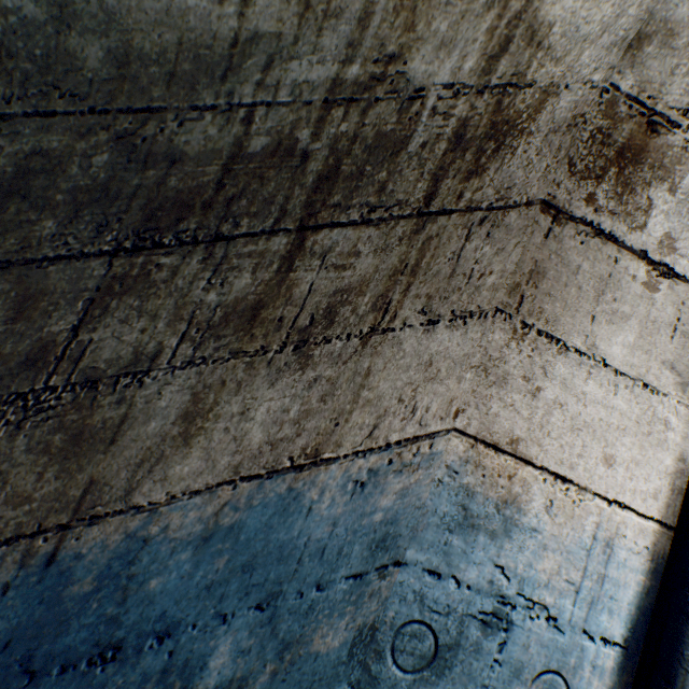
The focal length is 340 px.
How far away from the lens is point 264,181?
2.59 ft

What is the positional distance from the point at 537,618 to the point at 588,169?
1.18m

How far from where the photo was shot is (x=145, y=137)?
2.36ft

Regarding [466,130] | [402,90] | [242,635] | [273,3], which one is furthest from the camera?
[466,130]

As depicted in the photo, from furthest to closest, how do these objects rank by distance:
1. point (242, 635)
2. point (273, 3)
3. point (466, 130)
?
point (466, 130)
point (242, 635)
point (273, 3)

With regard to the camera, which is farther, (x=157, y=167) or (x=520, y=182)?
(x=520, y=182)

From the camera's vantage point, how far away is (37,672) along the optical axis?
2.22ft

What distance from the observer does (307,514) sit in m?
0.79

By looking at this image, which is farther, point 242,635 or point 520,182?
point 520,182

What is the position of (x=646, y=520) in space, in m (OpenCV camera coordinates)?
(0.82, 0.48, 0.93)

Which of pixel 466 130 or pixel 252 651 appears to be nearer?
pixel 252 651

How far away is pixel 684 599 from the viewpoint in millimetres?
827

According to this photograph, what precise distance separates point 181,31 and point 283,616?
1219mm

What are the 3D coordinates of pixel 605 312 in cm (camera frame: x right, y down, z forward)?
(73, -9, 96)

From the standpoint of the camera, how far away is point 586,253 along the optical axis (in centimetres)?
96

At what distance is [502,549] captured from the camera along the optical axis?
0.86 meters

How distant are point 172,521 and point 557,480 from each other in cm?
94

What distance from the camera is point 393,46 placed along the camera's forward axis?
76 cm

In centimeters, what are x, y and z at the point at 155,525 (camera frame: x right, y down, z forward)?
(-40, 39, 73)

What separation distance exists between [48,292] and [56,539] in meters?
0.51

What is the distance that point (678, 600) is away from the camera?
0.84m

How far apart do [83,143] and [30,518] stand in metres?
0.77

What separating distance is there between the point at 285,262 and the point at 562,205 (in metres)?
0.77
